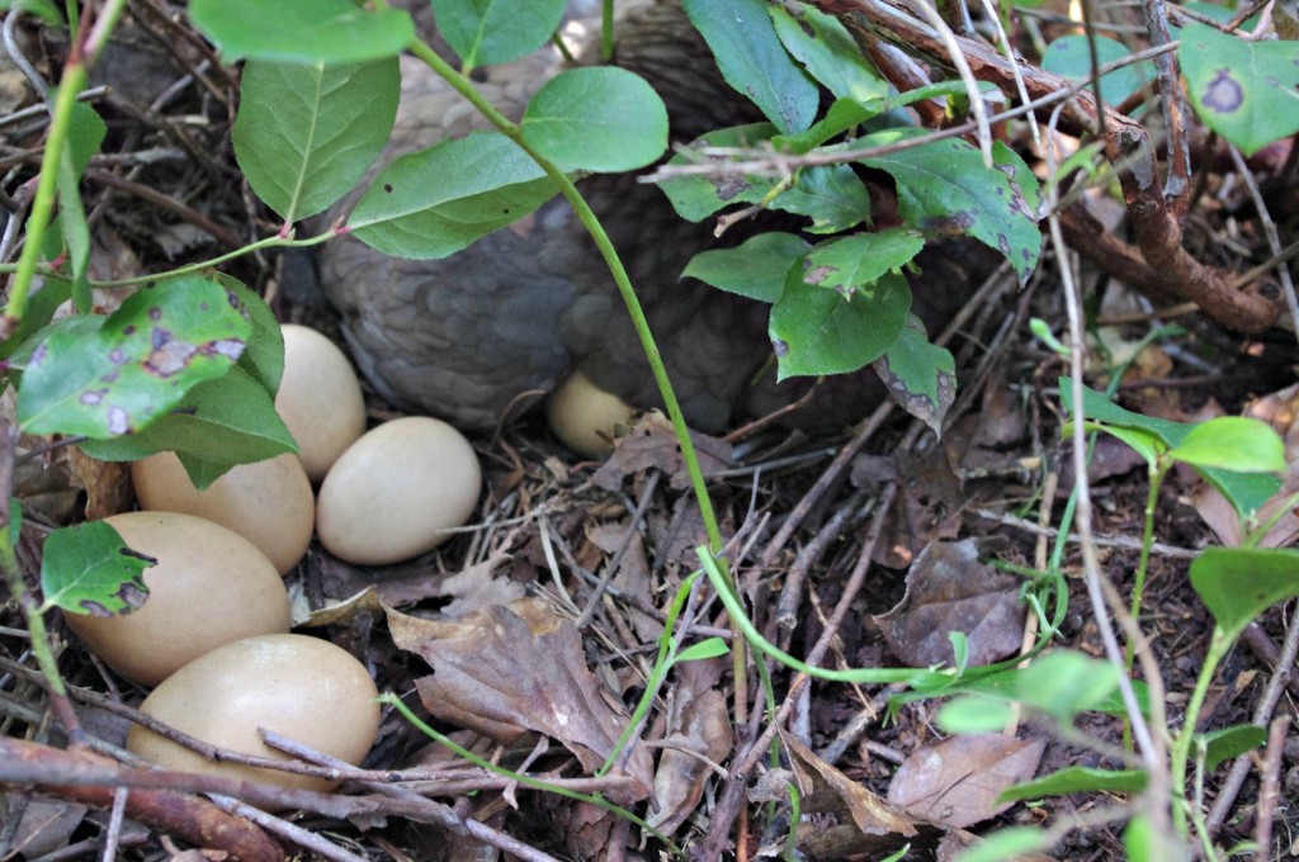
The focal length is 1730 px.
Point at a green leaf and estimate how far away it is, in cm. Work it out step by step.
Location: (132, 361)
Edges: (18, 416), (241, 309)
Size in the image = √((241 − 18)² + (416 − 309)²) = 247 px
True size ≈ 4.6 cm
Depth = focal length × true size ÷ size in the image = 1730 × 4.6 ÷ 247 = 32.2 cm
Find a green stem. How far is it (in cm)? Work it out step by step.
Location: (608, 261)
Edges: (417, 39), (721, 549)
Size in the image = √((721 − 417)² + (549 − 39)²) = 594 px
True size ≈ 11.9 cm
Depth = focal length × true size ÷ size in the image = 1730 × 11.9 ÷ 594 = 34.7 cm
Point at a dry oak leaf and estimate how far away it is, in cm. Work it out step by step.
Location: (520, 682)
Edges: (390, 609), (652, 762)
Size in the image = √((652 − 390)² + (762 − 609)²) = 303 px
True size ≈ 6.9 cm
Depth = focal length × true size ÷ size in the image = 1730 × 6.9 ÷ 303 = 39.4 cm
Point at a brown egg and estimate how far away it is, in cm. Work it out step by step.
Location: (267, 700)
Edges: (131, 729), (378, 695)
Size in the image = √((378 − 131)² + (729 − 695)²) = 249 px
True size ≈ 5.4 cm
Depth = focal length × true size ÷ size in the image = 1730 × 5.4 ÷ 249 = 37.5 cm
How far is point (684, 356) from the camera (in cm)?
45.9
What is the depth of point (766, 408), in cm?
46.2
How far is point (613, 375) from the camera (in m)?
0.465
